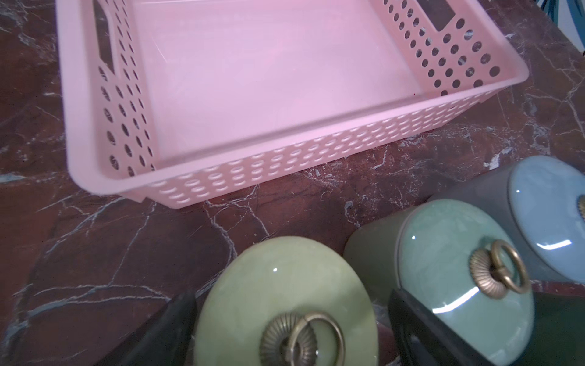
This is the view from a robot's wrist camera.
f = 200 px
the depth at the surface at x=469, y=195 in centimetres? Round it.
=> 17 centimeters.
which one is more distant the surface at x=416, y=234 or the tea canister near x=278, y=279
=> The surface at x=416, y=234.
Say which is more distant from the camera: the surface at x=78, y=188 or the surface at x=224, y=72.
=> The surface at x=224, y=72.
